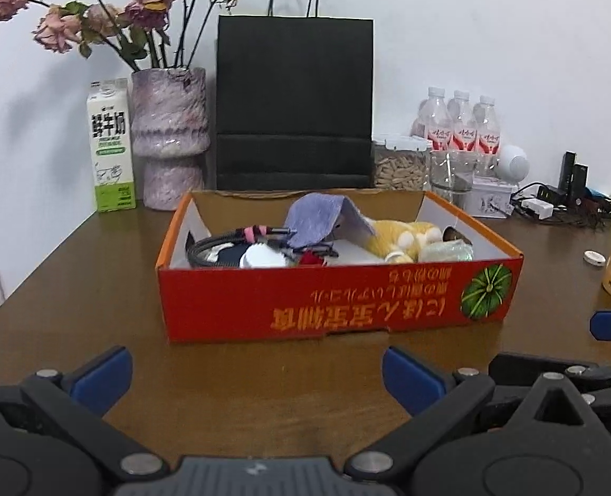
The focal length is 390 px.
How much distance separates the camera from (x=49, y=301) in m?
0.35

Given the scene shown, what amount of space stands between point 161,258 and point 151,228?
295 mm

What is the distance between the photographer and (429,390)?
0.349ft

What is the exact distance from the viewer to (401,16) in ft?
2.16

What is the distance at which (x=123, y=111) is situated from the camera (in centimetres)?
58.3

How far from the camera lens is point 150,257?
0.47 metres

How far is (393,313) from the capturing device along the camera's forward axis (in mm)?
329

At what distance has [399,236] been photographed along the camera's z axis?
0.41 m

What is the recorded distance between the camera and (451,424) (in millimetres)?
73

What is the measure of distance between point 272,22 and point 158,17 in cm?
18.6

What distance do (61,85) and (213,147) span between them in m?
0.35

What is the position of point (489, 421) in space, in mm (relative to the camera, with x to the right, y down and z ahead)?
(48, 44, 86)

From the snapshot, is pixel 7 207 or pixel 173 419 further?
pixel 7 207

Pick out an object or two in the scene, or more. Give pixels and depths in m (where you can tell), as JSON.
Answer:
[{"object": "small white cap", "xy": [594, 258], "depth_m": 0.510}, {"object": "white round lid", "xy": [262, 258]}, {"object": "black cable coil", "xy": [220, 242]}, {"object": "black paper bag", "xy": [294, 105], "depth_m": 0.602}, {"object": "milk carton", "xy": [110, 153], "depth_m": 0.599}, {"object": "red cardboard box", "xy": [336, 308], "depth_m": 0.316}]

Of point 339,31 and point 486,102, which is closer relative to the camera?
point 339,31

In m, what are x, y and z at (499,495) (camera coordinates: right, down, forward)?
(0.032, 0.038, 0.048)

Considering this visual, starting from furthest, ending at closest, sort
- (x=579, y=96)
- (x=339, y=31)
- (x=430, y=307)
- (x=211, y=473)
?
(x=579, y=96)
(x=339, y=31)
(x=430, y=307)
(x=211, y=473)

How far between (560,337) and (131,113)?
2.282 feet
